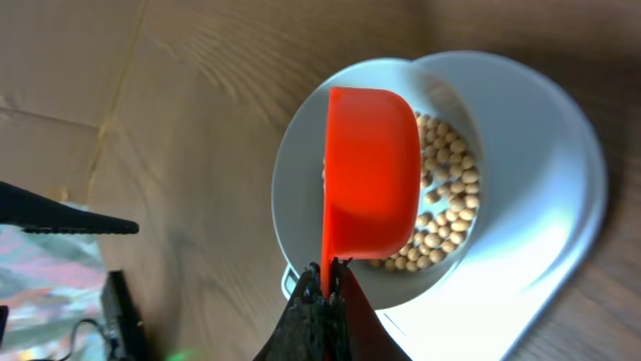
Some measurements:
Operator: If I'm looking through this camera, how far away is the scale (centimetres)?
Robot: 17.1 cm.
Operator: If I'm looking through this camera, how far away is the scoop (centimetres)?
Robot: 9.4 cm.
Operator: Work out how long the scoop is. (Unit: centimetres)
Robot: 5.4 cm.
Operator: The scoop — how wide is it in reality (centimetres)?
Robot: 2.8 cm.
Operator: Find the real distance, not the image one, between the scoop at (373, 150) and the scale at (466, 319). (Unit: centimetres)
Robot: 12.9 cm.
